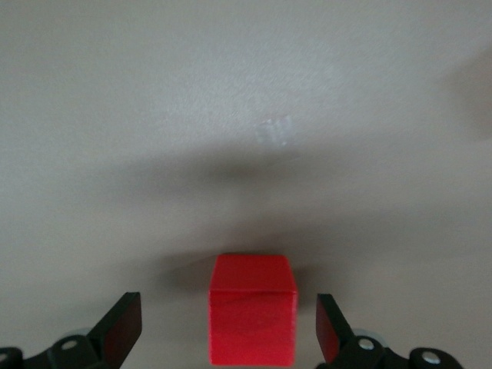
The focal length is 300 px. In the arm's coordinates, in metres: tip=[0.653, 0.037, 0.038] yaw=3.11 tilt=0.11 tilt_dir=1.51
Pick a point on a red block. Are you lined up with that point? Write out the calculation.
Red block: pixel (254, 290)
Where the gripper would land: (229, 300)
Offset right in the image ≈ 0.014 m
Offset up in the image ≈ 0.011 m
Image right, in the arm's axes = (cos(yaw), sin(yaw)) = (cos(3.11), sin(3.11)) = (-1.000, 0.032)
Image up, in the arm's axes = (-sin(yaw), cos(yaw)) = (-0.032, -1.000)
Move = offset right × image right + offset up × image up = 0.014 × (-1.000, 0.032) + 0.011 × (-0.032, -1.000) = (-0.014, -0.011) m
New position = tip + move = (0.653, 0.037) + (-0.014, -0.011) = (0.639, 0.026) m
Distance to move = √((-0.014)² + (-0.011)²) = 0.018 m
Lined up (within 0.02 m)? 0.018 < 0.02, so yes
